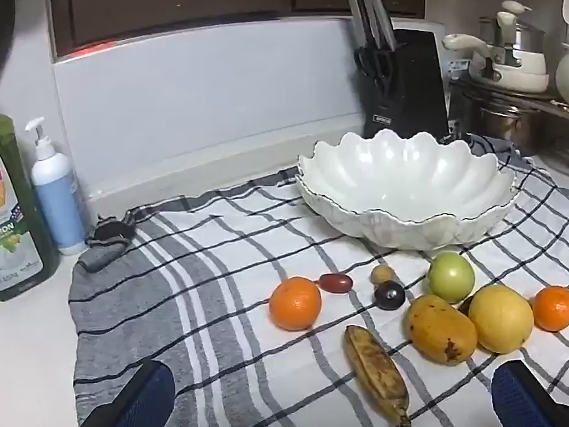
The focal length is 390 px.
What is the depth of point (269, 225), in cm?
48.8
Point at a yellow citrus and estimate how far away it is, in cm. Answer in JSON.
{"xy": [501, 318], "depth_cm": 29.1}
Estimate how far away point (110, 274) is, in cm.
40.0
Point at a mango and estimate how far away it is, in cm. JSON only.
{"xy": [440, 329], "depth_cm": 29.5}
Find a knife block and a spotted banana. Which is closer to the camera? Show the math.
Knife block: pixel (410, 84), depth ≈ 60.3 cm
Spotted banana: pixel (377, 375), depth ≈ 27.2 cm
Comparison: 27.2 < 60.3
Closer: spotted banana
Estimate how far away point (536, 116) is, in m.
0.67
